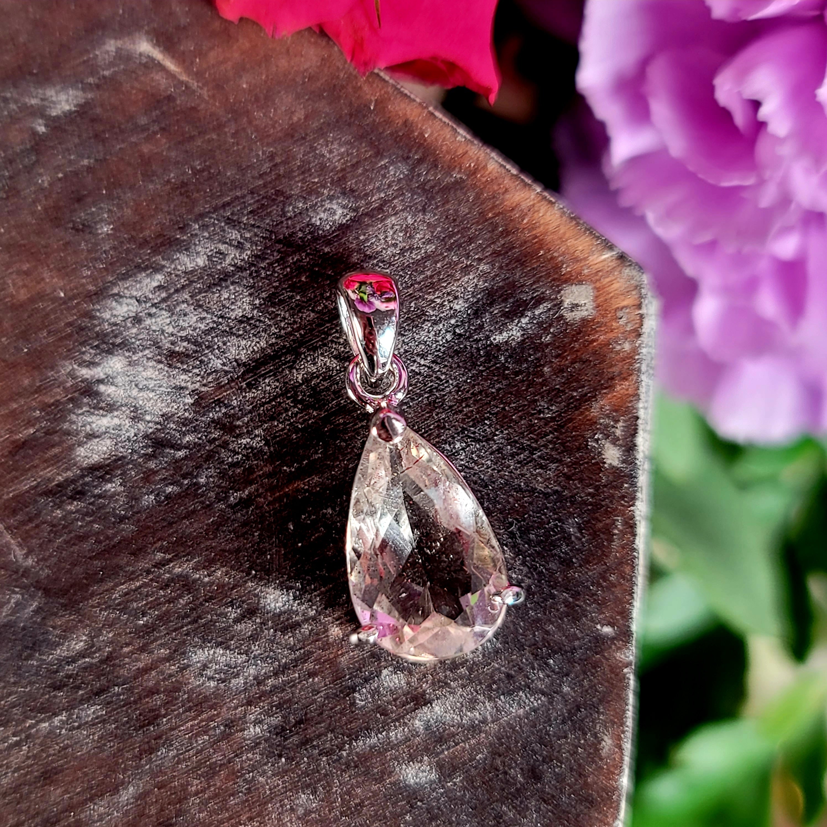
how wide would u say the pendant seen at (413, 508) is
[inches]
0.3 inches.

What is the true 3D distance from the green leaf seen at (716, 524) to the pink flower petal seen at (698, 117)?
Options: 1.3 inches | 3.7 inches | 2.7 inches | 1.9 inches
1.3 inches

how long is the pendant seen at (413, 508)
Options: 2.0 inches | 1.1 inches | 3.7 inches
1.1 inches

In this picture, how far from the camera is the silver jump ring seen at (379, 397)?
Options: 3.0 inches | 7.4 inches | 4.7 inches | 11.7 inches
3.0 inches

